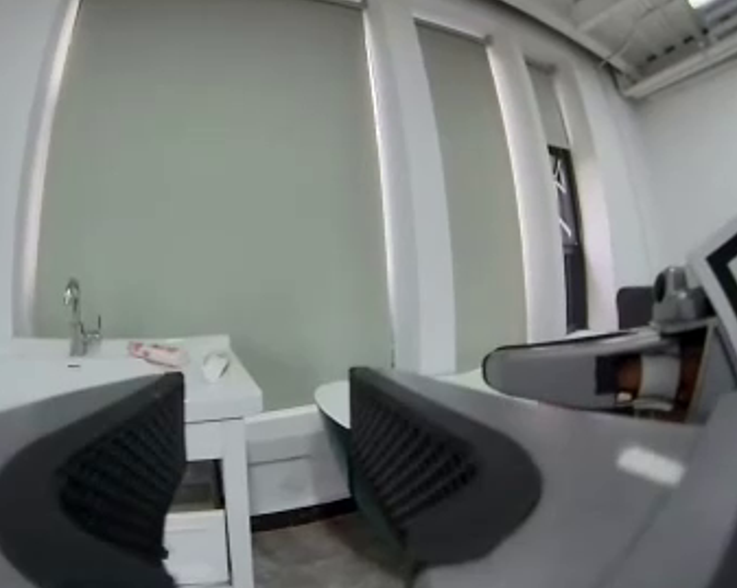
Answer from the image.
What depth does the camera see point x=353, y=140 at? Measure in feet.
=> 4.9
Point x=528, y=51 and point x=458, y=149: which is further from the camera?
=> point x=528, y=51
Which is further off, point x=165, y=311 or point x=305, y=342?
=> point x=305, y=342
What's the distance to point x=254, y=497 from the camera position? Measure in feet.
=> 4.0
